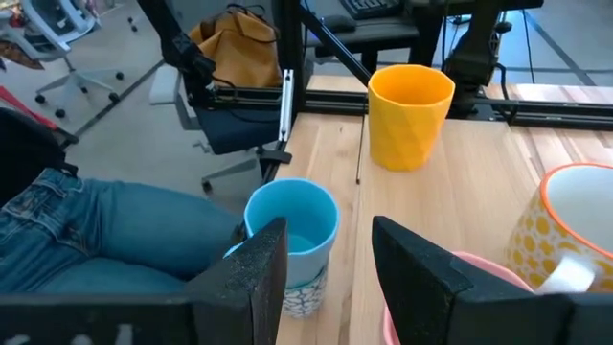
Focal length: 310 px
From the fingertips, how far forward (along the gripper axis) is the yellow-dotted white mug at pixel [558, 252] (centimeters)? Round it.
7 centimeters ahead.
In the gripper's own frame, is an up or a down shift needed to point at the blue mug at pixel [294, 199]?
In the gripper's frame, pointing straight at the blue mug at pixel [294, 199] requires the gripper to move down.
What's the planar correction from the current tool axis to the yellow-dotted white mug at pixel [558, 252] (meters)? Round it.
Move the gripper 0.15 meters right and 0.06 meters down.
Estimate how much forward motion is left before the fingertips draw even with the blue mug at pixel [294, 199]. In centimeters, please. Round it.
Estimated 20 centimeters.
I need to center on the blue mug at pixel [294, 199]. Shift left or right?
left
